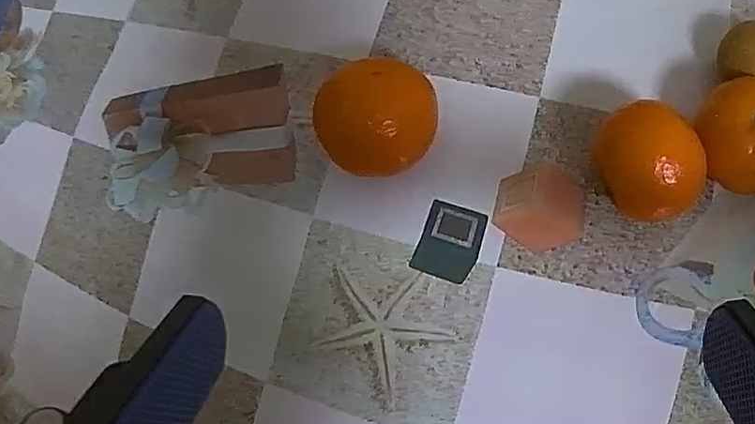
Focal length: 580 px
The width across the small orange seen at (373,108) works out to 0.04 metres.
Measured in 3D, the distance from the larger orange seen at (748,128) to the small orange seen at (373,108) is 0.11 metres.
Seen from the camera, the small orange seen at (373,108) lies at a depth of 0.17 metres.
